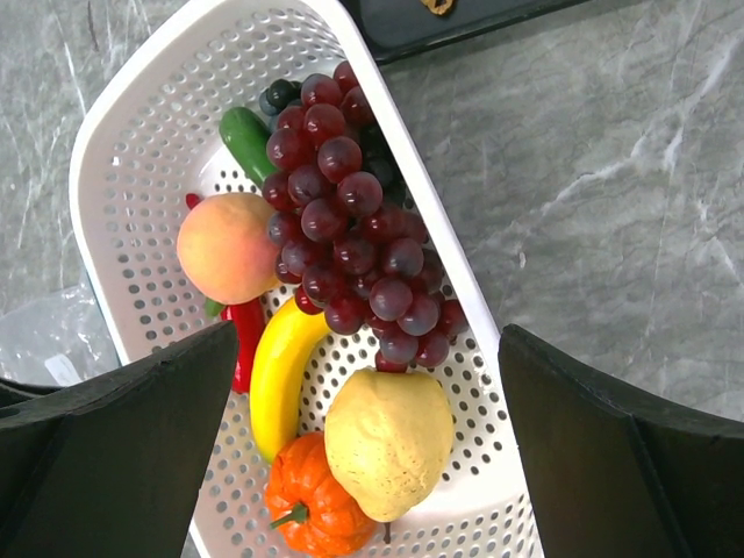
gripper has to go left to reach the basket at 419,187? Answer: nope
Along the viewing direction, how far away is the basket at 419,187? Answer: 197 millimeters
